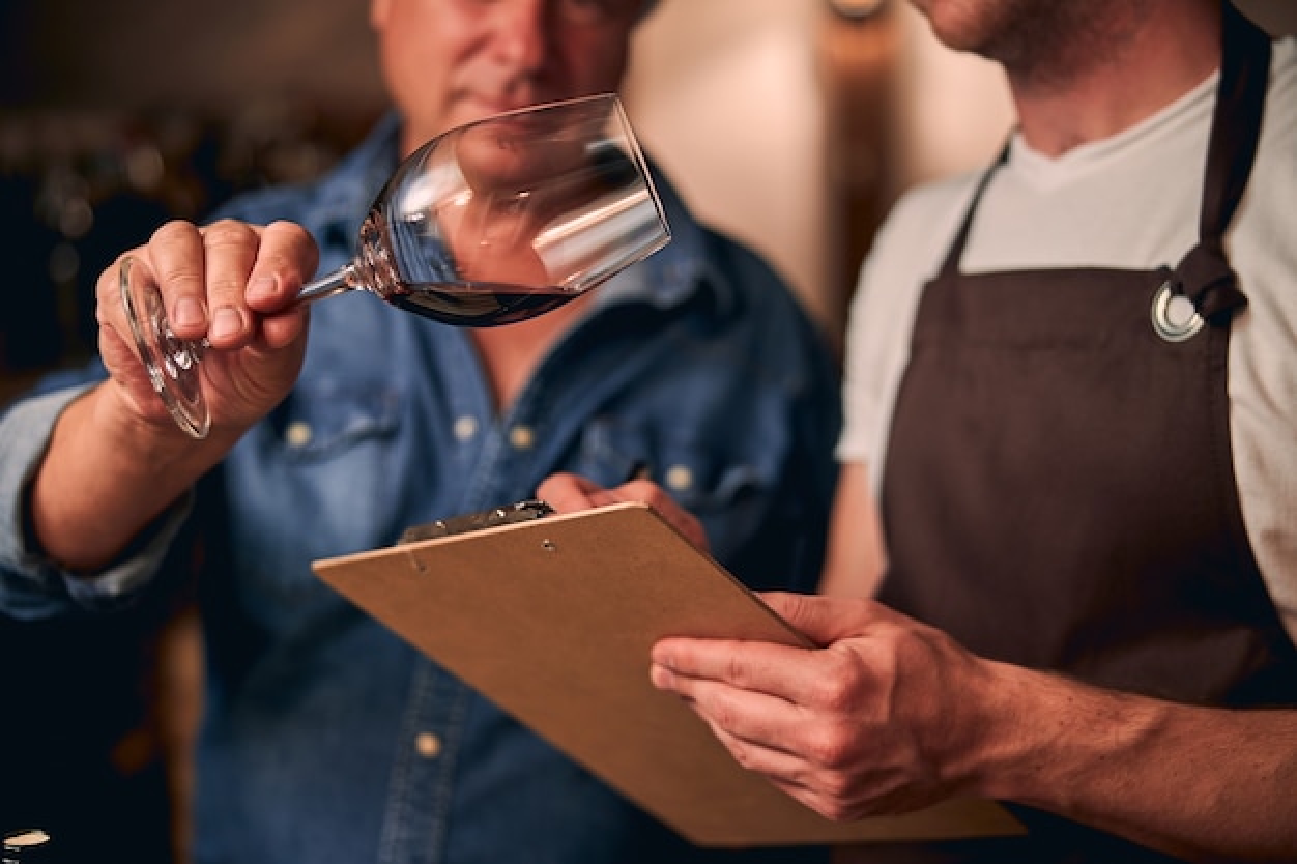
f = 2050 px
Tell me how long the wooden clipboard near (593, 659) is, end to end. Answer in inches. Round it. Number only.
14

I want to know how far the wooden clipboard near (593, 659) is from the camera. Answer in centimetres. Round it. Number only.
101

